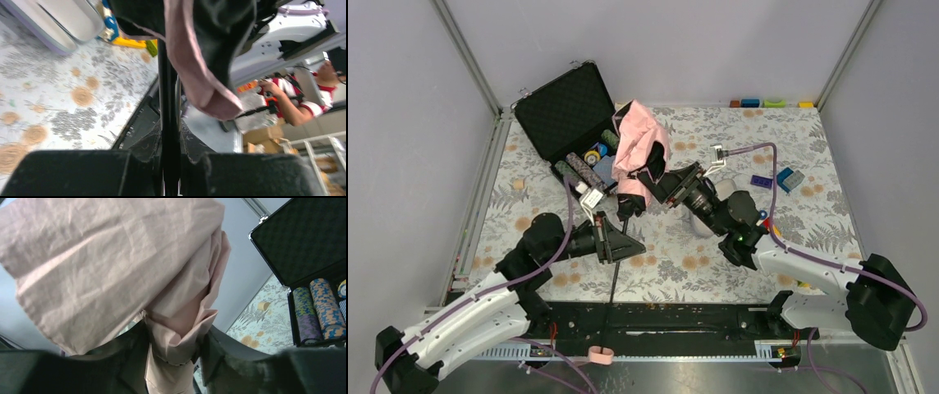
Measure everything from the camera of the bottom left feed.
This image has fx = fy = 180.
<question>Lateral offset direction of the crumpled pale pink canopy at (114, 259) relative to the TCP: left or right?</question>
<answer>left</answer>
